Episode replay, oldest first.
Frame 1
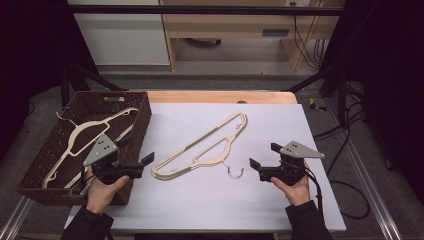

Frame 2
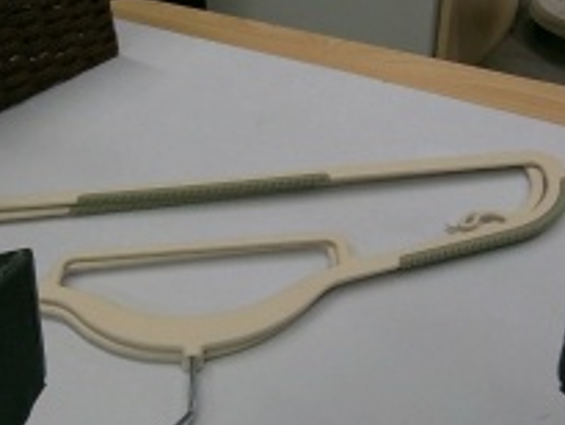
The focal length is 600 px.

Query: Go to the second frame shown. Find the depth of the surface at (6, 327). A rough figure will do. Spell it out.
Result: Eight centimetres
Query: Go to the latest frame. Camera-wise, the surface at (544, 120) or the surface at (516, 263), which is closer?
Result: The surface at (516, 263)
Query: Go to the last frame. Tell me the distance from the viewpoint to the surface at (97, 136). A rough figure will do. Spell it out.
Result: Forty-two centimetres
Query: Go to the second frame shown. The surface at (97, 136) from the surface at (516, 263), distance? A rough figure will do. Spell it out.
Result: Twenty-nine centimetres
